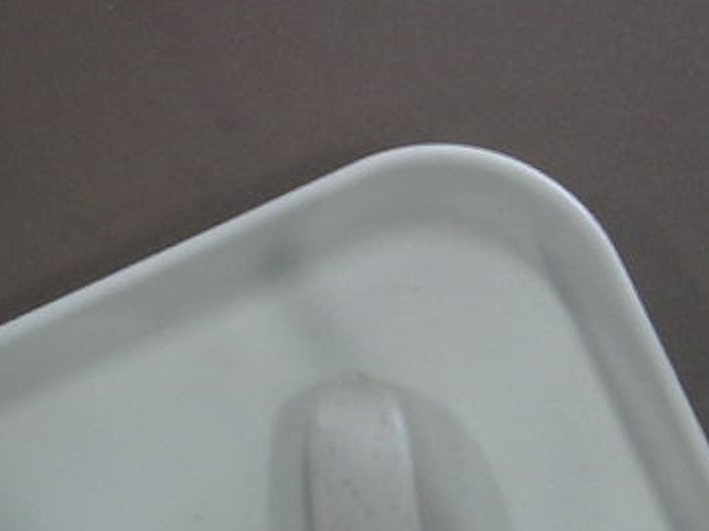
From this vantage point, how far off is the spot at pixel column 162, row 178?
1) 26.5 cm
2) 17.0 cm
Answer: 2
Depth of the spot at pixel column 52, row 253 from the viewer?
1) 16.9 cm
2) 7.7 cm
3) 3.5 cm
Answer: 1
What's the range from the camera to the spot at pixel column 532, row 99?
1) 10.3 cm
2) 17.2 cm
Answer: 2
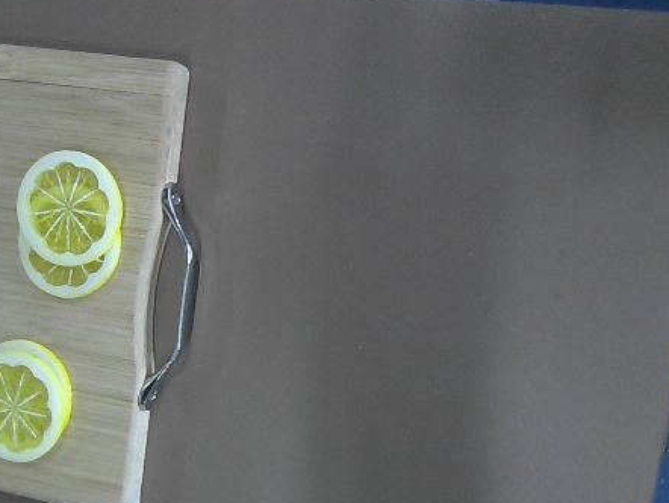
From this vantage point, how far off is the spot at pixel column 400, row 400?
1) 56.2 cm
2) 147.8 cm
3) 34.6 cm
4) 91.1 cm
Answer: 3
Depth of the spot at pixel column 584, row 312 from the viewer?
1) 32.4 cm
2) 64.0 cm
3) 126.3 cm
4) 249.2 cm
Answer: 1
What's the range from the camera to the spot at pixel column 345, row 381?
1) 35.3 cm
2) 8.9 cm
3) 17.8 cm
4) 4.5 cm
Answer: 1
